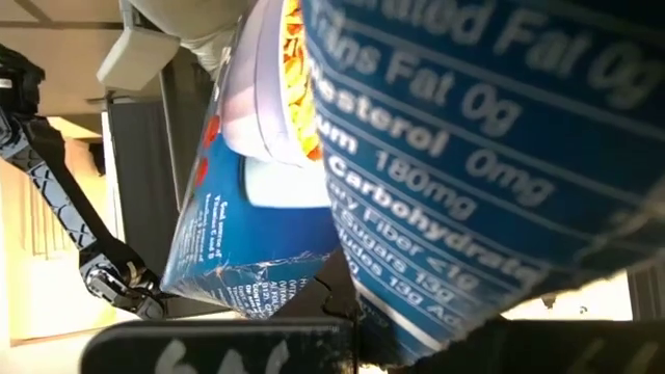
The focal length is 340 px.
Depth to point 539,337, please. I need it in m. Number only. 0.03
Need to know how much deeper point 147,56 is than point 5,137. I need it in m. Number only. 0.19
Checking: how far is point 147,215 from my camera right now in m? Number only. 2.43
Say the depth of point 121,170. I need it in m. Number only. 2.58
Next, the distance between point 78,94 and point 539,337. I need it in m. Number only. 3.16
